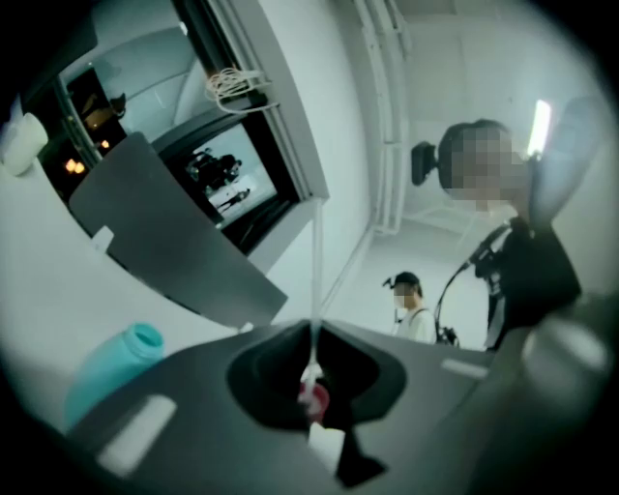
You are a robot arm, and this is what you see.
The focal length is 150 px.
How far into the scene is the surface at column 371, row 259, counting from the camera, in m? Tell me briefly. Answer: About 2.11m.
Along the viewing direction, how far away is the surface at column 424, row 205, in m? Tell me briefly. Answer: Its depth is about 1.90m.
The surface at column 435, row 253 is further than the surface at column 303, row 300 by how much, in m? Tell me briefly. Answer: Roughly 0.60m farther from the camera.
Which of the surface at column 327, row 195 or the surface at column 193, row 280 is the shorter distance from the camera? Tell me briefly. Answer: The surface at column 193, row 280 is closer.
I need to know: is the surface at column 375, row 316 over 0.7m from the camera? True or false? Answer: true
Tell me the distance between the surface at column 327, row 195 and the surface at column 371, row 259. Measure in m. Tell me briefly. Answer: I'd say 1.42m.
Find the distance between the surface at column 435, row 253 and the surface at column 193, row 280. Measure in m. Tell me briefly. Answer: About 2.64m apart.
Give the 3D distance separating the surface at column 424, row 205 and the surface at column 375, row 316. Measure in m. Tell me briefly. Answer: Approximately 1.83m.
